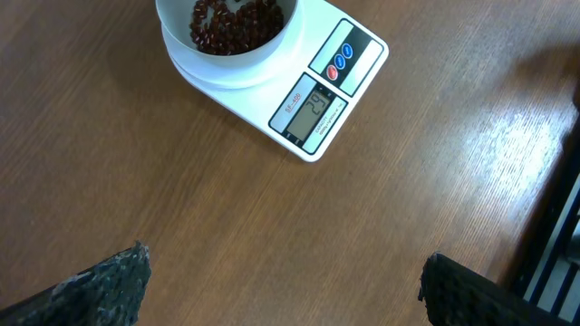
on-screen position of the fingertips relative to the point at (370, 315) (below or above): above
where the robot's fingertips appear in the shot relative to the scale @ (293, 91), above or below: below
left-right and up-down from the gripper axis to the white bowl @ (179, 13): 4 inches to the left, 3 inches up
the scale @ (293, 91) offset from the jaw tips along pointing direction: 9 inches
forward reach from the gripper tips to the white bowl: 9 inches
